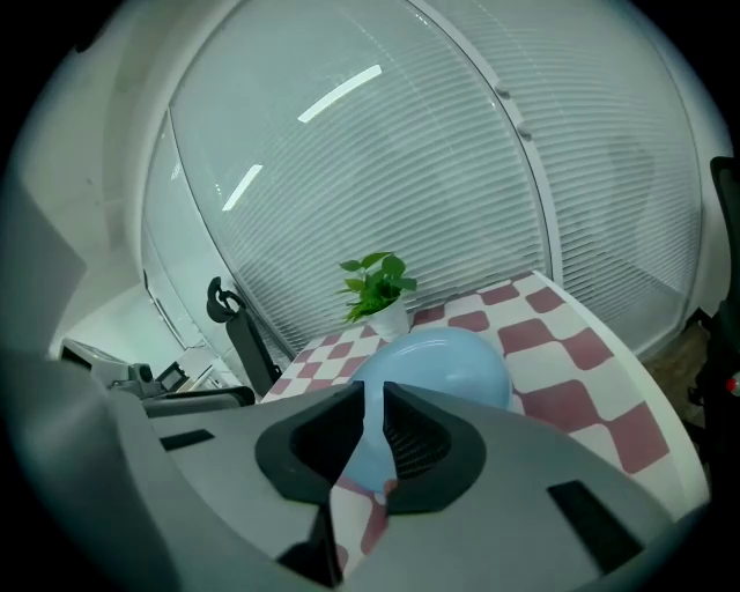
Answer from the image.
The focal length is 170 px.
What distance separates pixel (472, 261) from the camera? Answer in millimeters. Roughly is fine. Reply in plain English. The depth is 414 mm.
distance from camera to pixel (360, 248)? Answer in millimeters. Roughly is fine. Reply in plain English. It's roughly 482 mm from the lens.
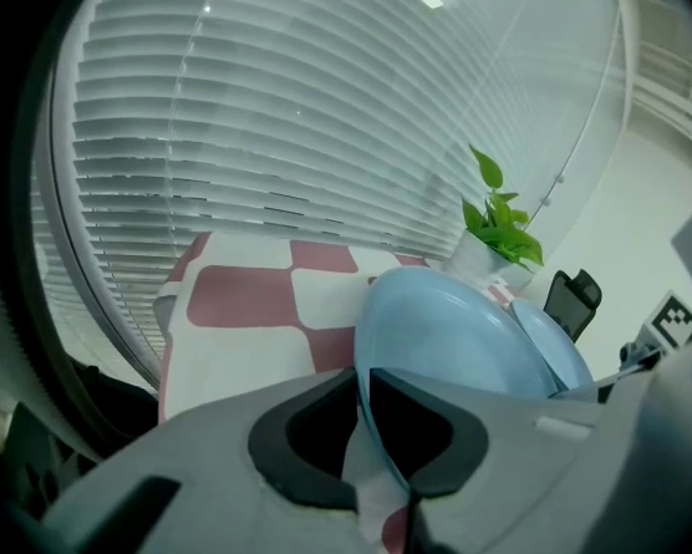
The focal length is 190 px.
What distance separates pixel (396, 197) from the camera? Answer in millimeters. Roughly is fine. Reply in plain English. The depth is 295 mm.
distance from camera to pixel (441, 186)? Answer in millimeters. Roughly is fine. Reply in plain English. It's roughly 306 mm from the lens.
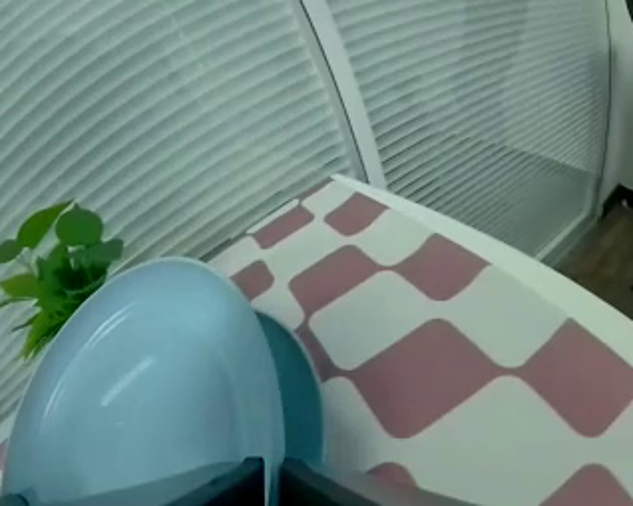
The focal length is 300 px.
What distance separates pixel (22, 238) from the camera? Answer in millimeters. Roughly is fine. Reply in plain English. The depth is 245 mm.
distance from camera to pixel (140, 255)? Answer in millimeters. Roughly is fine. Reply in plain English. It's roughly 410 mm from the lens.
